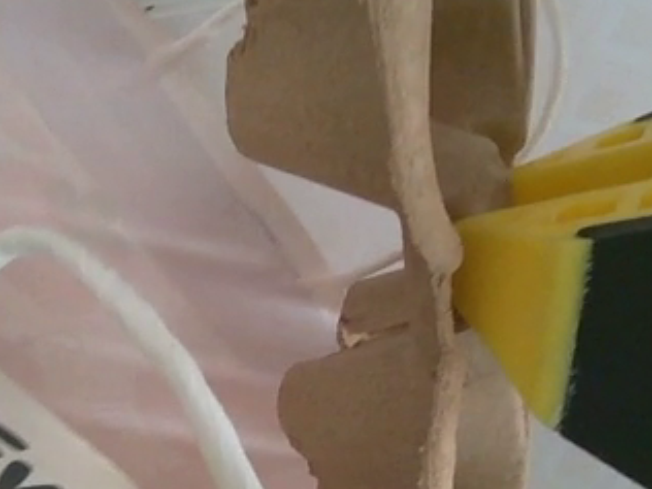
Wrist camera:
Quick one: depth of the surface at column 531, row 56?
Looks like 0.194 m.
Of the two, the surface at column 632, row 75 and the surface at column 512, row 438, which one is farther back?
Looks like the surface at column 632, row 75.
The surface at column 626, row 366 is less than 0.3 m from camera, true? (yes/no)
Yes.
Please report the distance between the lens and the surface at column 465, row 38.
0.190 m or so.
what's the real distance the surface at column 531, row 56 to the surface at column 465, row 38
That's roughly 0.017 m.
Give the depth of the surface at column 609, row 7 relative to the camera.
0.524 m.
